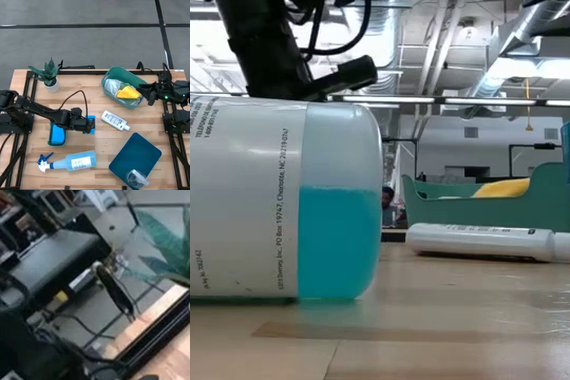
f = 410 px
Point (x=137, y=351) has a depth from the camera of eighty-one centimetres.
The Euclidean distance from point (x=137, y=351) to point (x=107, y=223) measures four hundred ninety-three centimetres.
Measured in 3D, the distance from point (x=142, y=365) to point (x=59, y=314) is three hundred one centimetres.
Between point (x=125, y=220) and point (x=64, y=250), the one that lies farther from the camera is point (x=125, y=220).
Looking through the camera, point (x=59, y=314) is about three hundred seventy-seven centimetres away.
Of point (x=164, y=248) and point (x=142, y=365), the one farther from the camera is point (x=142, y=365).
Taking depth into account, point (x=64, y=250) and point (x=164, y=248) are sixty-nine centimetres apart.
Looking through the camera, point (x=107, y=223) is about five hundred sixty-five centimetres away.
